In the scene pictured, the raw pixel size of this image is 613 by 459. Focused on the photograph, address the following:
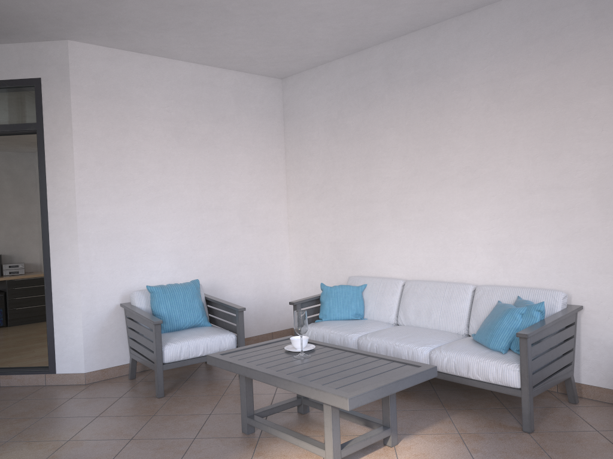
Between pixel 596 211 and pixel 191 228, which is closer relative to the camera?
pixel 596 211

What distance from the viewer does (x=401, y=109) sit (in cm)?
472

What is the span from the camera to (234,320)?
15.1 ft

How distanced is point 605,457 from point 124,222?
12.9 ft

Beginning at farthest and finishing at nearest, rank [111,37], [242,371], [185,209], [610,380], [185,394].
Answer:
[185,209], [111,37], [185,394], [610,380], [242,371]

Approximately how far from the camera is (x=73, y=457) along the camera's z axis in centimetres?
306

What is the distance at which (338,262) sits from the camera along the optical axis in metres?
5.40

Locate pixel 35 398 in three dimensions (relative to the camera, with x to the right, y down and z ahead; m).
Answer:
(-2.13, 1.33, 4.17)

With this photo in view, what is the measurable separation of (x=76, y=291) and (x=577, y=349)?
12.8 ft

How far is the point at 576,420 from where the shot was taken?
329cm

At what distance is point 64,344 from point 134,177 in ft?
5.12

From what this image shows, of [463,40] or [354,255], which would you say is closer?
[463,40]

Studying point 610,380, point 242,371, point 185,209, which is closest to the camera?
point 242,371

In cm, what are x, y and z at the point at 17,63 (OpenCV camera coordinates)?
(-243, -140, 446)

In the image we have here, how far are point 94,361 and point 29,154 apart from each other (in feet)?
17.9

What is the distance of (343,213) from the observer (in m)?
5.32

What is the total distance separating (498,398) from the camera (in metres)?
3.74

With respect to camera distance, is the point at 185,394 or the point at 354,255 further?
the point at 354,255

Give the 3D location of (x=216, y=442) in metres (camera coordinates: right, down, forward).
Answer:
(-0.54, 1.28, 3.18)

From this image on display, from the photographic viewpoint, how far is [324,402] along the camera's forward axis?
259 cm

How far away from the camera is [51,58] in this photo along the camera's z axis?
444cm

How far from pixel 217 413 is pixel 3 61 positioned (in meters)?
3.40

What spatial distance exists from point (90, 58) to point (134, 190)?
118 centimetres
